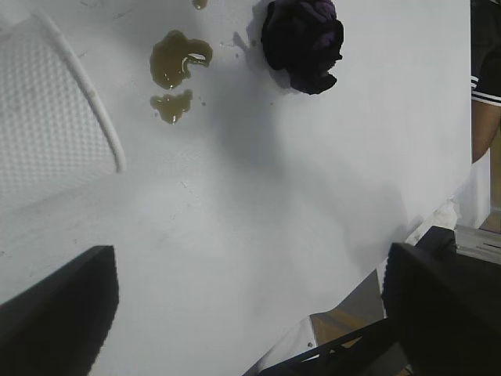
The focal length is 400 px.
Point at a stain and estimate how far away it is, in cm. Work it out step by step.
Location: (178, 51)
Edges: (165, 37), (190, 75)
Size in the image = sqrt((190 - 165)^2 + (75 - 37)^2) = 45 px
True size ≈ 3.0 cm
Distance = focal length * true size / size in the image = 400 * 3.0 / 45 = 26.7 cm
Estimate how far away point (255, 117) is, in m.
0.339
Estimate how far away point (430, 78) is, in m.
0.522
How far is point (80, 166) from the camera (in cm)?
18.7
